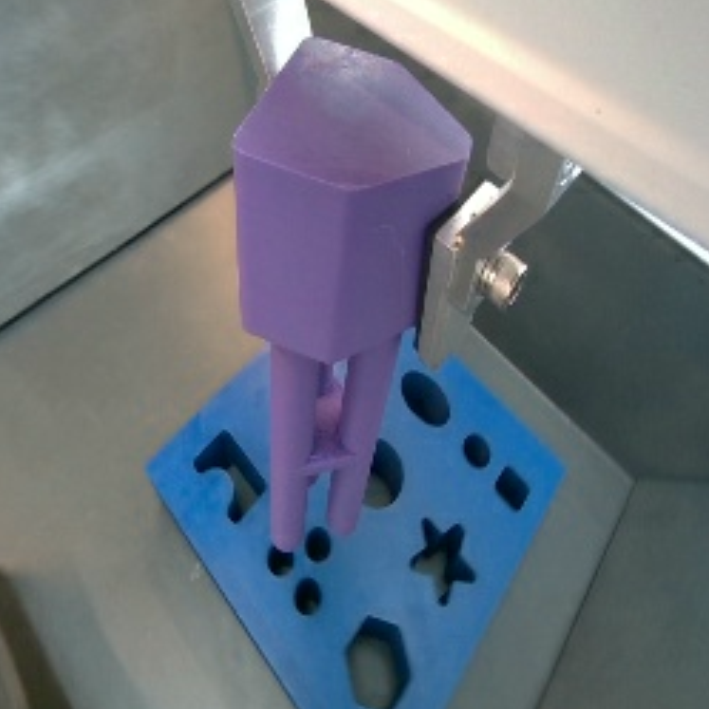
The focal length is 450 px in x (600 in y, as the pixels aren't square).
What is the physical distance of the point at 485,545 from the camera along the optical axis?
319 mm

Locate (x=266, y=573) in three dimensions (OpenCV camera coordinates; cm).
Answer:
(-5.9, 11.0, 29.6)

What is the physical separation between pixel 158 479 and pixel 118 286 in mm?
204

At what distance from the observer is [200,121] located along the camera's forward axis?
0.508m

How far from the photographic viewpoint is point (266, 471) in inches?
12.86

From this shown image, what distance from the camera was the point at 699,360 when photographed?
34.4 centimetres

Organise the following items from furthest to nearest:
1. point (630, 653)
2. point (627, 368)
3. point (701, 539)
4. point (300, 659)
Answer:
1. point (627, 368)
2. point (701, 539)
3. point (630, 653)
4. point (300, 659)

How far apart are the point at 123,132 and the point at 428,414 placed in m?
0.384

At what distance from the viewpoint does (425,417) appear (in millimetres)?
403

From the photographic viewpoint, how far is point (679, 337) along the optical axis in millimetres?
348

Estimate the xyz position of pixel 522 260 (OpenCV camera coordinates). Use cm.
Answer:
(15.5, -6.5, 41.2)

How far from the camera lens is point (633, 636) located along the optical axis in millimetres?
317

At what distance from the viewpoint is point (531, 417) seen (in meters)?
0.427

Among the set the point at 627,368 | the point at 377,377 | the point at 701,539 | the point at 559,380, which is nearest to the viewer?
the point at 377,377

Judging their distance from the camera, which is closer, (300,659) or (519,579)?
(300,659)

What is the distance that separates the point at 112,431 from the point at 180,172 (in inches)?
9.29

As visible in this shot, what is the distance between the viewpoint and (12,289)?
411 mm

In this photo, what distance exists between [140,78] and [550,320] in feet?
1.517

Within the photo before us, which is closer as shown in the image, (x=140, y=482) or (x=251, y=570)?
(x=251, y=570)

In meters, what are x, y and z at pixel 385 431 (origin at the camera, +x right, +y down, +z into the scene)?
(0.025, 0.045, 0.351)

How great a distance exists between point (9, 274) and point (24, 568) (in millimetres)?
210

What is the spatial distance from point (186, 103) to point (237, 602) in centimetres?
41.3
